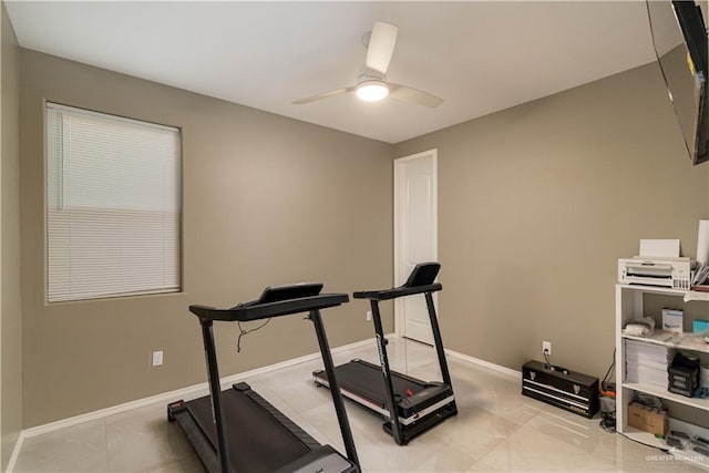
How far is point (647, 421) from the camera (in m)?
2.326
